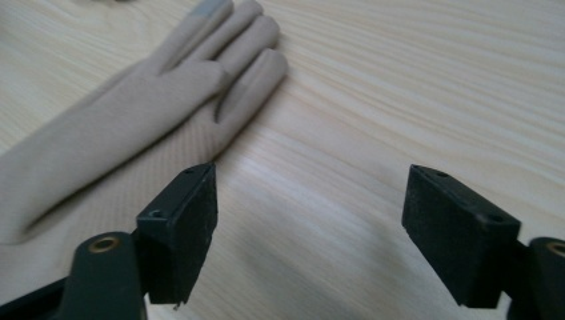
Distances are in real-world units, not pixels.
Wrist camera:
The estimated distance from point (249, 220) to point (276, 14) is 0.143 m.
From where the picture was taken, point (205, 284) is about 0.111 m away.
Between point (449, 52) and point (249, 220), the one that lies farther from the camera is point (449, 52).
Along the camera's viewing axis, point (52, 47) is 0.185 m out.
